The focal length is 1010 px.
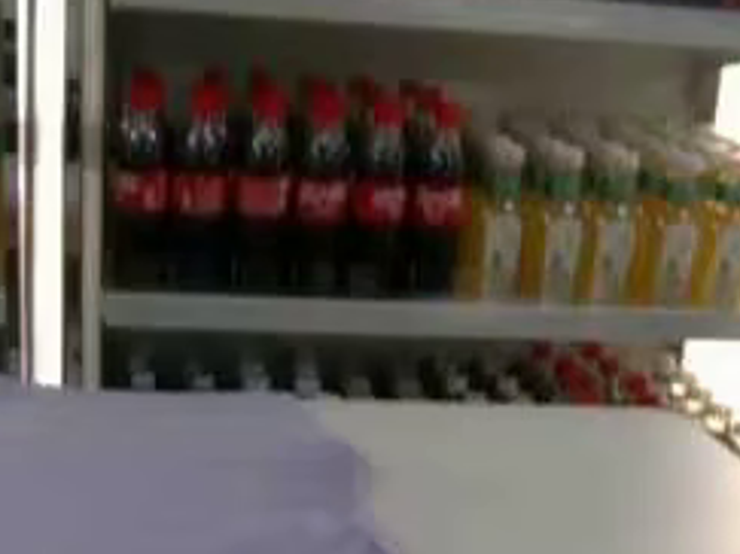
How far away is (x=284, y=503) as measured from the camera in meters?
0.413

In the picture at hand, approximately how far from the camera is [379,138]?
895mm

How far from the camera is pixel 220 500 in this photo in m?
0.409

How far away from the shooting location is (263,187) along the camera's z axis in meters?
0.866

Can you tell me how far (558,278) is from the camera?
3.121 ft

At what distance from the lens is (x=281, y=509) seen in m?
0.407

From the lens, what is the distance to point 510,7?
2.967 feet

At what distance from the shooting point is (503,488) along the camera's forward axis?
0.444 meters
